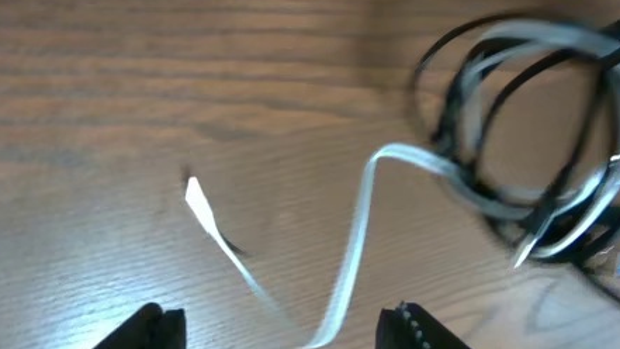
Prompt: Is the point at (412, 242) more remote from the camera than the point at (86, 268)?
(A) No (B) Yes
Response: (B) Yes

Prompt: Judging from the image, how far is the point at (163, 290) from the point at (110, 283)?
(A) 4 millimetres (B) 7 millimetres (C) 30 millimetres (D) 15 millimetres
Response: (C) 30 millimetres

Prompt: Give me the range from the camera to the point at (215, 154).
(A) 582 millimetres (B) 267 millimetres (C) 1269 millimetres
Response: (B) 267 millimetres

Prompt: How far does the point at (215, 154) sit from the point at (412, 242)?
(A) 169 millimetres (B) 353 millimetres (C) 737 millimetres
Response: (A) 169 millimetres

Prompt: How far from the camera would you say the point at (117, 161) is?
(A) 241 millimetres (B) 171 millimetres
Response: (A) 241 millimetres

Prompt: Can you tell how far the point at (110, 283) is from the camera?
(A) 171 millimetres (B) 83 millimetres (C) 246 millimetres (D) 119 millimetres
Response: (C) 246 millimetres

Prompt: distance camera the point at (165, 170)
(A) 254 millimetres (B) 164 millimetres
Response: (A) 254 millimetres

